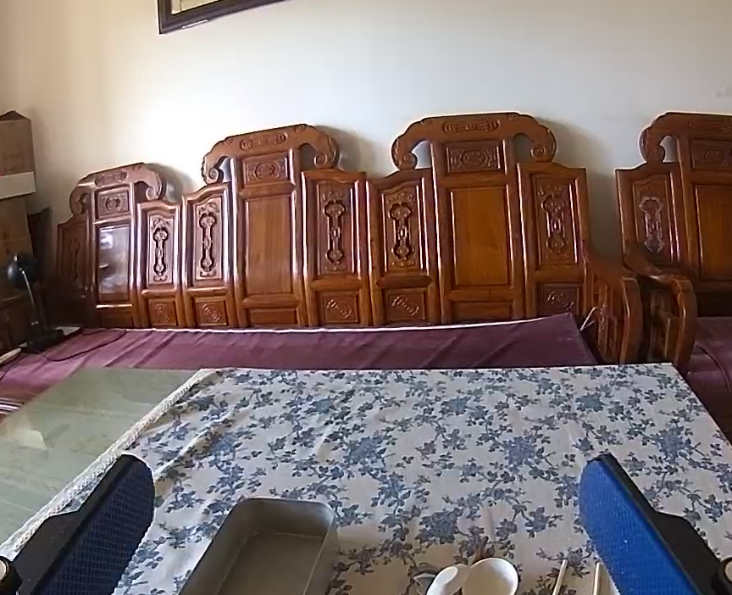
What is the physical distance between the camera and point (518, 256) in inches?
61.23

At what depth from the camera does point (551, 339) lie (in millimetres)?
1353

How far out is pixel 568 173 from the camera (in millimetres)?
1506

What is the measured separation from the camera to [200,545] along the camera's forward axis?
554mm

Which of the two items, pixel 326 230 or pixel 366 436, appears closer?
pixel 366 436

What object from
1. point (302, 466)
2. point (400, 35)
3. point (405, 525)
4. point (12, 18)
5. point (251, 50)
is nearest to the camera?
point (405, 525)

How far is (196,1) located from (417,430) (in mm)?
1757

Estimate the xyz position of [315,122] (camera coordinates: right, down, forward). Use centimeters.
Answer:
(-17.2, -60.0, 171.7)

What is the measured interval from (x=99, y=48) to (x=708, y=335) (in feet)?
8.015

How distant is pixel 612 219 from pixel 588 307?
320 mm

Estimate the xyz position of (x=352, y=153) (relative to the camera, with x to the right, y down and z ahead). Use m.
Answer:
(-0.047, -0.484, 1.718)

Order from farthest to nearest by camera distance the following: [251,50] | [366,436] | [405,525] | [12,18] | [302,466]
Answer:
[12,18], [251,50], [366,436], [302,466], [405,525]

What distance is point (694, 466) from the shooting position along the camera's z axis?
0.579 m

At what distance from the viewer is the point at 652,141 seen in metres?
1.422

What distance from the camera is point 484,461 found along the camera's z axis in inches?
27.00

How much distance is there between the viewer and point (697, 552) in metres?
0.072

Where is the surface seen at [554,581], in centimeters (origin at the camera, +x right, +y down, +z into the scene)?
(19.2, 28.6, 45.0)

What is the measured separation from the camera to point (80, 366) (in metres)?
1.522

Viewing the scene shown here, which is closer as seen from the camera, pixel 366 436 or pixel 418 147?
pixel 366 436

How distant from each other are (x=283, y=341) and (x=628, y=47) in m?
1.465

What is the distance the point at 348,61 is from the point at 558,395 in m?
1.308

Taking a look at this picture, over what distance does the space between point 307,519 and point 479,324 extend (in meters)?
1.068

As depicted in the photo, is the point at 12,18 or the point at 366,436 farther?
the point at 12,18
